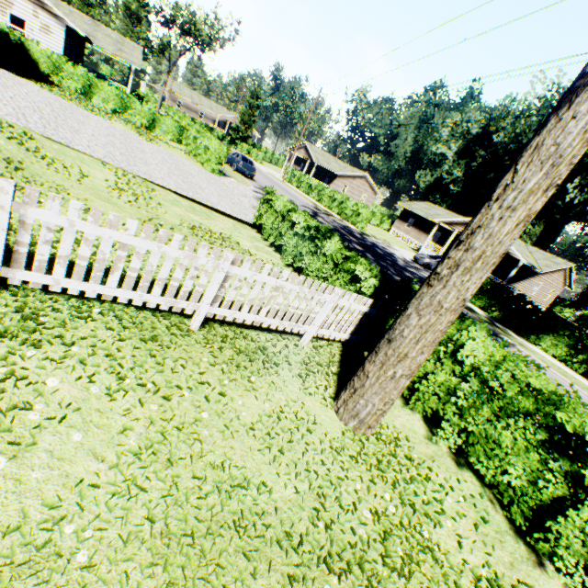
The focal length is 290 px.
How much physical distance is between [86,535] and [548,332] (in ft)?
75.3

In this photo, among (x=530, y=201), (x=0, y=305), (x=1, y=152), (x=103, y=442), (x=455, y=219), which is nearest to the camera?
(x=103, y=442)

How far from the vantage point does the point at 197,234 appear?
894cm

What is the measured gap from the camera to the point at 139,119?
84.1ft

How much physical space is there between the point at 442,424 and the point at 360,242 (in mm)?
20158

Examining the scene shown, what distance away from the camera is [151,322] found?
14.4 ft

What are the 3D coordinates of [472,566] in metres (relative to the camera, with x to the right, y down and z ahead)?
(2.21, 3.37, 3.63)

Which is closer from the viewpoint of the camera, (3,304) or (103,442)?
(103,442)

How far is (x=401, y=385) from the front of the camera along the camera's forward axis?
14.7ft

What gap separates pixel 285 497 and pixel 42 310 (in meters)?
3.61

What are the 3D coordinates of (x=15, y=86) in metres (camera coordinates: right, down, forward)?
(-11.77, -8.75, 12.41)

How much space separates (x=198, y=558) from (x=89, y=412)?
65.5 inches

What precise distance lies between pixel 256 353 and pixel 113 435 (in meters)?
2.71

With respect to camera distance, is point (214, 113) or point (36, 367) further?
point (214, 113)

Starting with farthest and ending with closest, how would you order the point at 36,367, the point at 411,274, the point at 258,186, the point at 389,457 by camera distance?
the point at 258,186, the point at 411,274, the point at 389,457, the point at 36,367

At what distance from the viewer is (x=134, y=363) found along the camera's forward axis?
3.63m

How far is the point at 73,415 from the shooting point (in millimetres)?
2799

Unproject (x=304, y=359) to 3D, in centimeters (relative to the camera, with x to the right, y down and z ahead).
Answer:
(21, 132, 592)

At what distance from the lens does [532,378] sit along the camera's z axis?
448 cm

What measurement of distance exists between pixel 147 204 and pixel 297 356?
6.57 m

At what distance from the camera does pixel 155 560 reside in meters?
2.23

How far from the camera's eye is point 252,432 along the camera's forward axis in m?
3.84

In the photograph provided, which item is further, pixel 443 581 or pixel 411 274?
pixel 411 274
